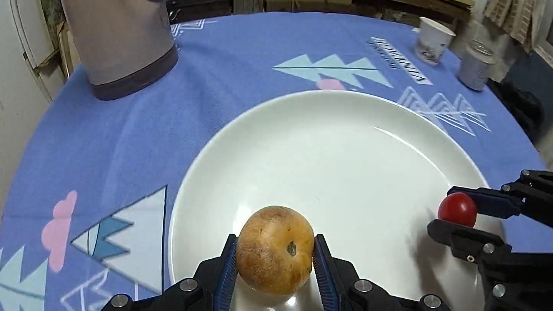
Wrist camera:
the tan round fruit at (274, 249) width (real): 35mm
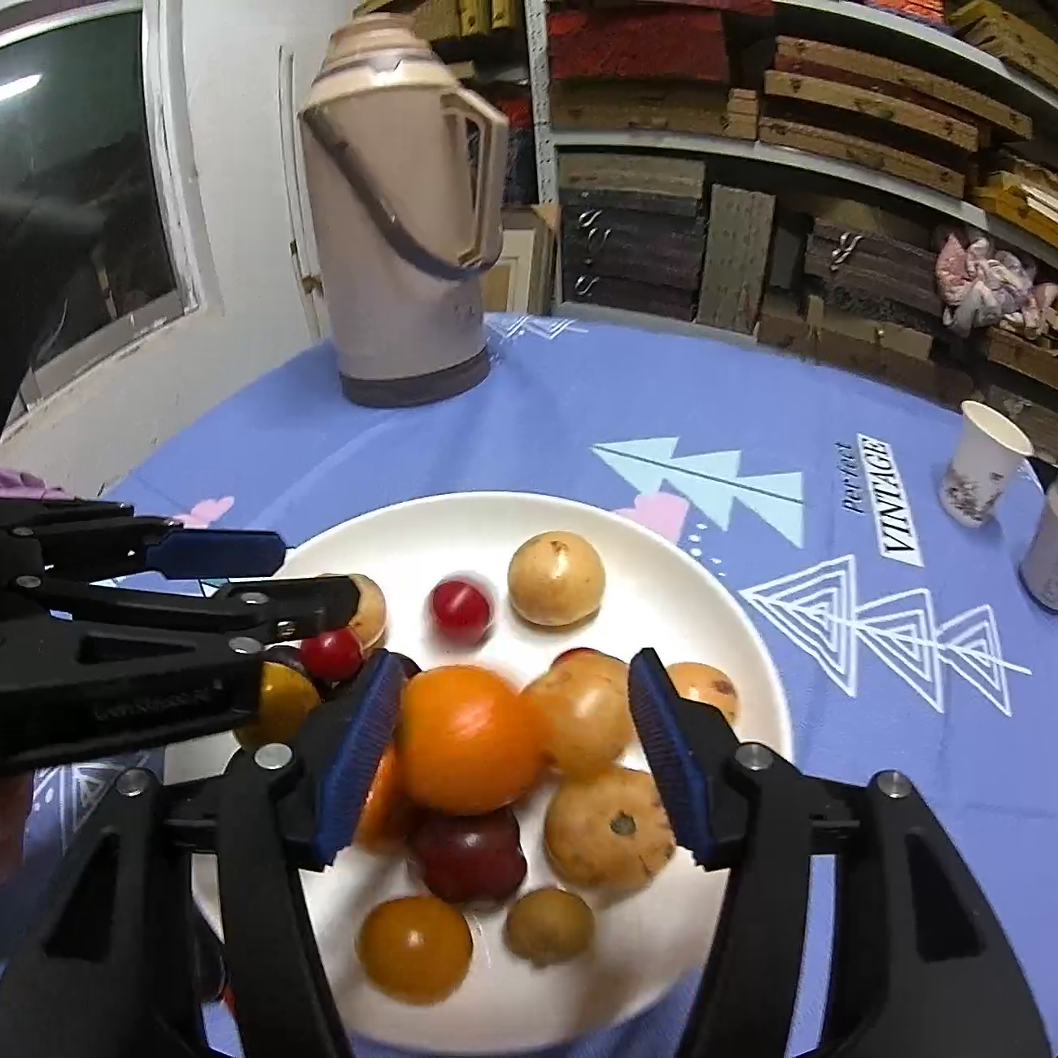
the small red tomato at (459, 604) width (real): 28mm
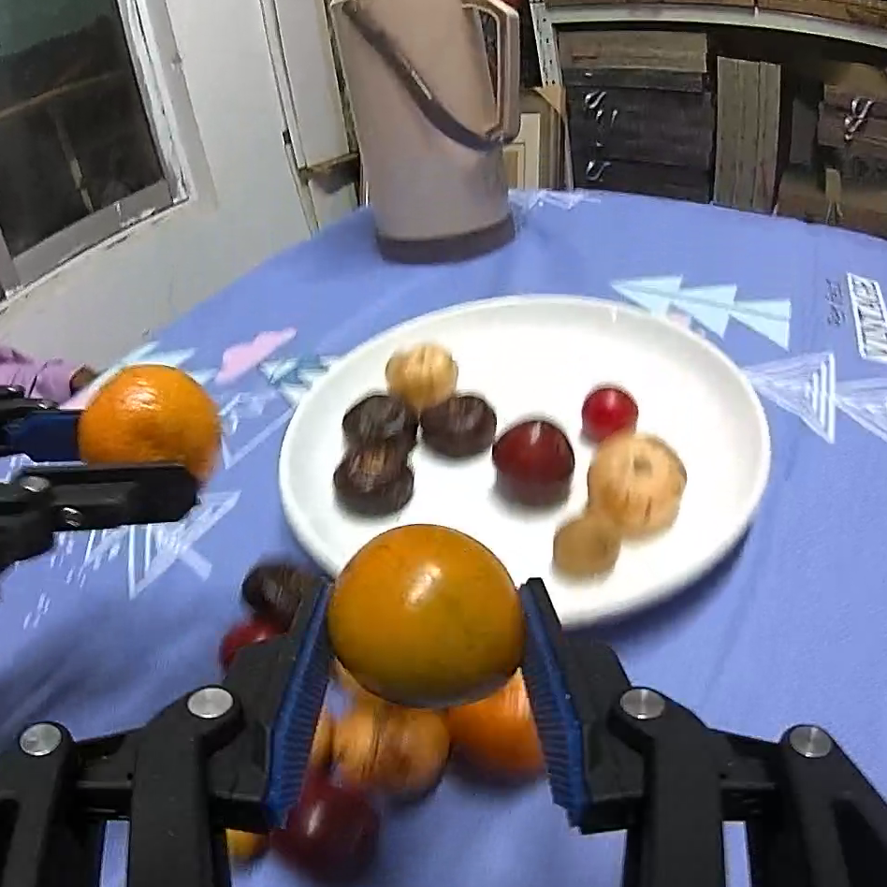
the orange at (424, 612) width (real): 37mm
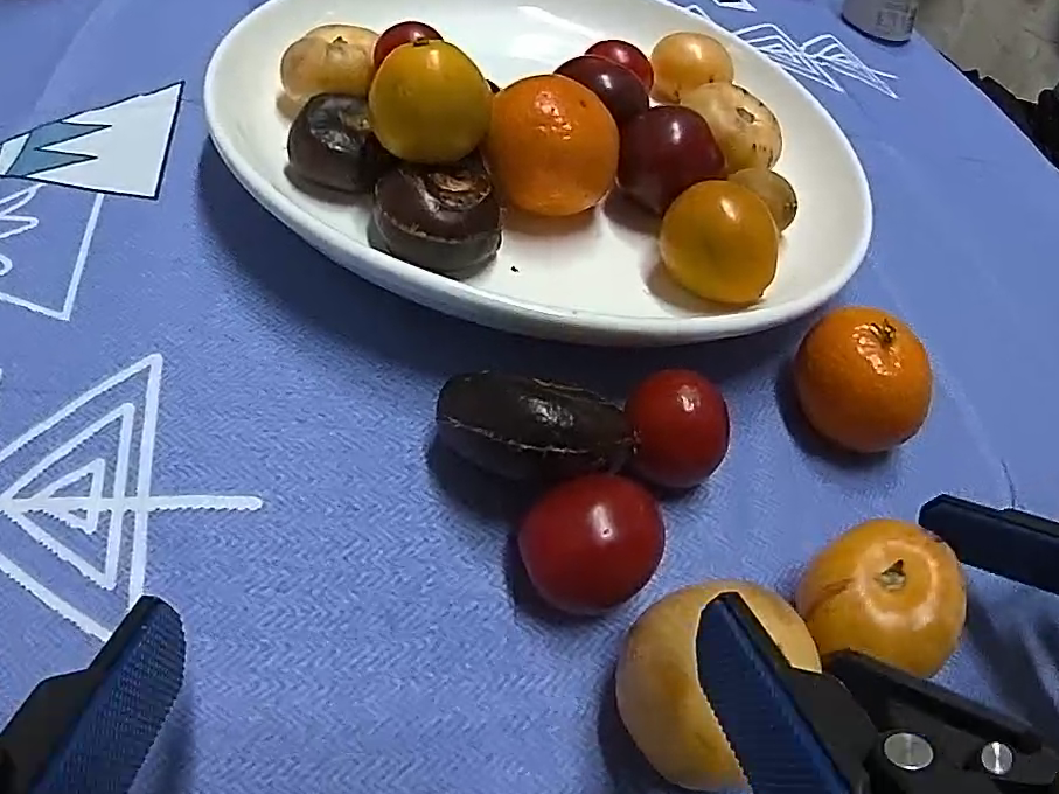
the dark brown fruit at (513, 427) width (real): 22mm
